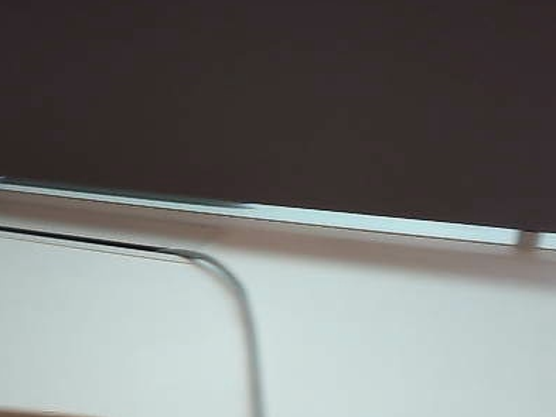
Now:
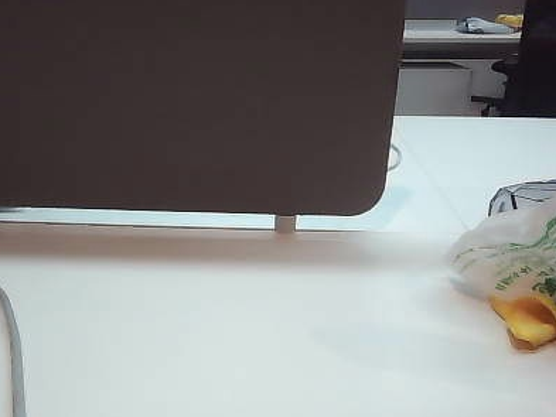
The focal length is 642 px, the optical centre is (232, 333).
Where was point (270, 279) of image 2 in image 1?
[512, 299]
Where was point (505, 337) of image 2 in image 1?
out of view
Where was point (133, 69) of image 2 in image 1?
[389, 74]
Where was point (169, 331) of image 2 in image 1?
[402, 342]
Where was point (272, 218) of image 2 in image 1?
[515, 233]
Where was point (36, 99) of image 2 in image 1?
[286, 101]
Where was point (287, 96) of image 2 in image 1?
[555, 106]
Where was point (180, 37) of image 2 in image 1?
[444, 41]
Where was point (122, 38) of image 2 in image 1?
[382, 42]
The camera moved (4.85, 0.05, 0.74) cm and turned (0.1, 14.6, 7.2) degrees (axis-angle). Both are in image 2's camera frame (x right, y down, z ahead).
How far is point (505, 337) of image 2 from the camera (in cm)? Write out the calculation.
Same point in image 1: out of view, so can't triangulate
Depth by eye ≈ 45.0 cm
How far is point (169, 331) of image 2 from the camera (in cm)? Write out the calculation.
Same point in image 1: (402, 342)
Lens distortion: small
Without the rotation = (402, 342) rotated by (-0.1, -14.6, -7.2) degrees = (235, 332)
Shift in x = 235 − 169 = 66 px
Pixels from centre = 235 − 232 = 3 px
Depth = (focal length × move right − pixels from centre × move ahead) / shift = (642 × 4.85 − 3 × 0.74) / 66 = (3113.7 − 2.22) / 66 = 3111.48 / 66 = 47.1 cm
